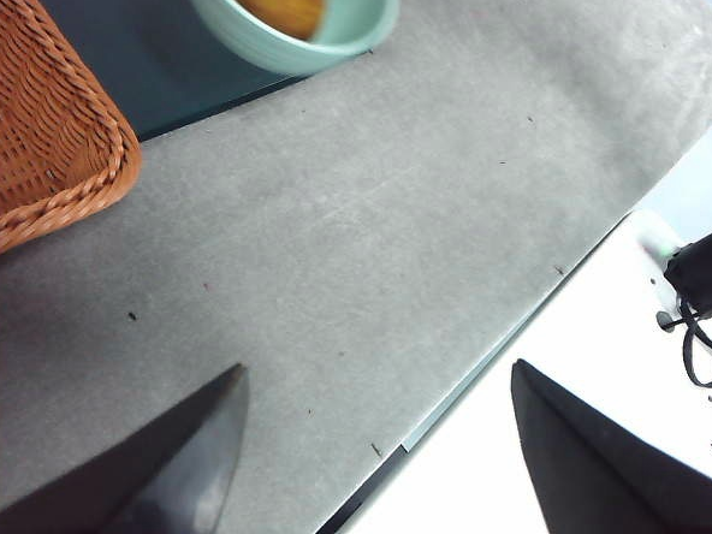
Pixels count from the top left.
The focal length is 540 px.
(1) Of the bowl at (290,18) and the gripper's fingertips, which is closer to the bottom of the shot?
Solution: The gripper's fingertips.
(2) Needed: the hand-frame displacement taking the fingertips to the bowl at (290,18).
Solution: Left: 6.7 centimetres, up: 8.7 centimetres, forward: 32.4 centimetres.
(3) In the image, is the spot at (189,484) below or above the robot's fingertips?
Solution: Below.
